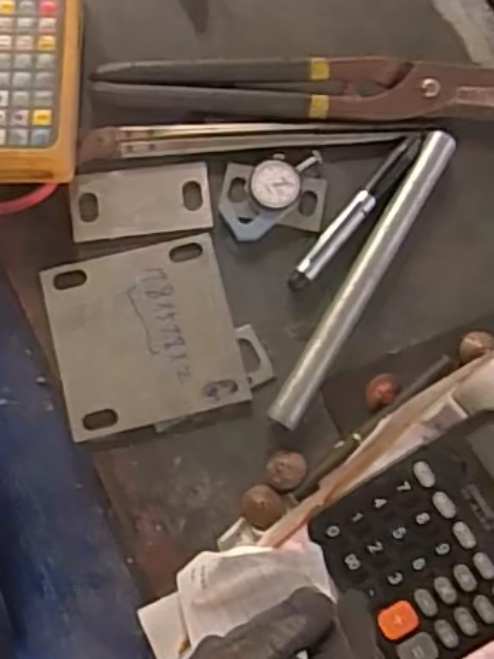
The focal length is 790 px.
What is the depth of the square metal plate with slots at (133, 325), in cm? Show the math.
Edges: (55, 358), (231, 314)
Actual span across the view ~ 12.5 cm
Span in pixels = sqrt((231 - 55)**2 + (358 - 314)**2) = 181 px
Distance from the camera = focal length * actual span / span in pixels = 790 * 12.5 / 181 = 54.6 cm
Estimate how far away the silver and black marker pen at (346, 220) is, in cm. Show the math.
Edges: (420, 136), (291, 288)
Actual span across the view ~ 14.1 cm
Span in pixels = sqrt((420 - 291)**2 + (288 - 136)**2) = 199 px
Distance from the camera = focal length * actual span / span in pixels = 790 * 14.1 / 199 = 56.0 cm
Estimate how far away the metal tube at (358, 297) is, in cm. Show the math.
Edges: (447, 134), (279, 424)
Actual span across the view ~ 23.3 cm
Span in pixels = sqrt((447 - 279)**2 + (424 - 134)**2) = 335 px
Distance from the camera = focal length * actual span / span in pixels = 790 * 23.3 / 335 = 54.9 cm
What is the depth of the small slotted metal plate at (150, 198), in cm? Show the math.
Edges: (70, 210), (210, 194)
Actual span across the view ~ 10.1 cm
Span in pixels = sqrt((210 - 70)**2 + (210 - 194)**2) = 141 px
Distance from the camera = focal length * actual span / span in pixels = 790 * 10.1 / 141 = 56.6 cm
